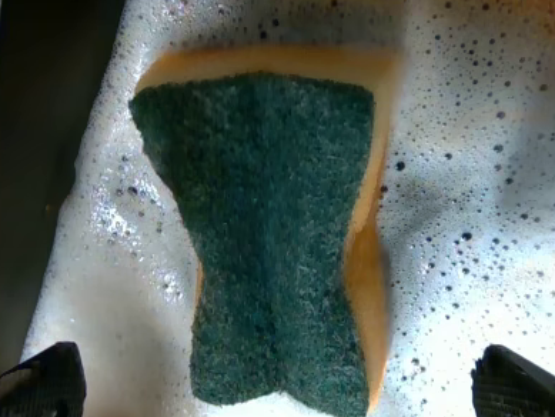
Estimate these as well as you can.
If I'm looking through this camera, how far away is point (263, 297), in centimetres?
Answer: 11.2 centimetres.
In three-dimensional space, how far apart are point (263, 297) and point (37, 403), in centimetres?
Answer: 5.2 centimetres.
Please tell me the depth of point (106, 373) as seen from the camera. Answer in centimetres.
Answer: 17.3 centimetres.
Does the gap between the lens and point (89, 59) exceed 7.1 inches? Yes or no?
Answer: No.
